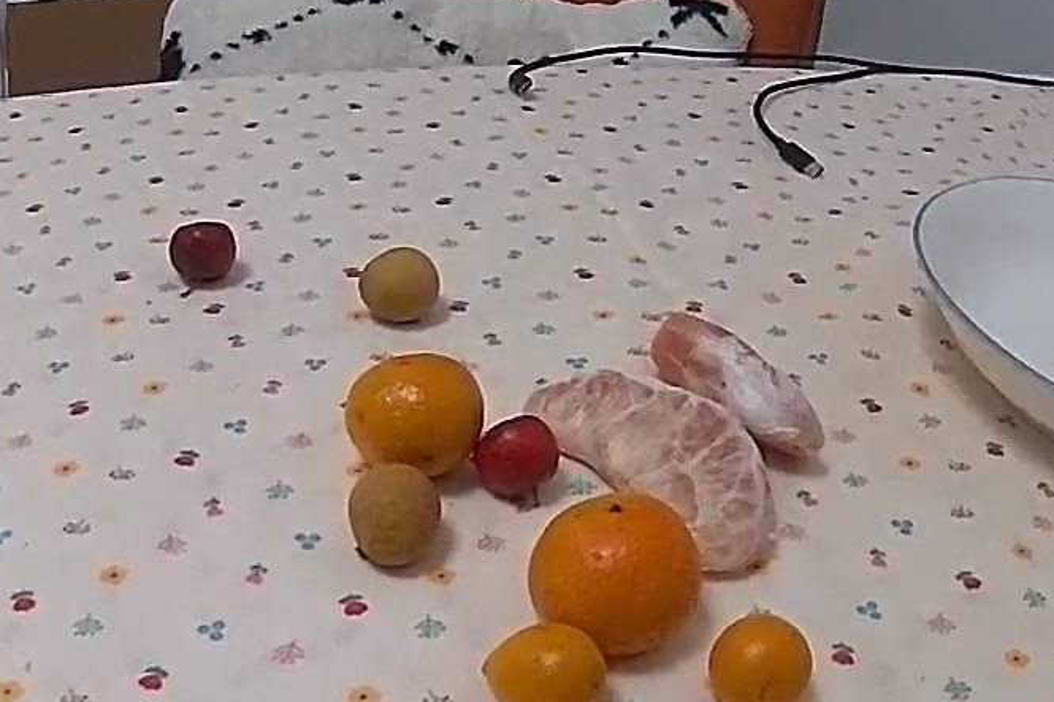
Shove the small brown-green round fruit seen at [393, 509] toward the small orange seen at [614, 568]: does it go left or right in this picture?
Right.

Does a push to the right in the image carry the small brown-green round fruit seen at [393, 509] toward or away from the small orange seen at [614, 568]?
Toward.

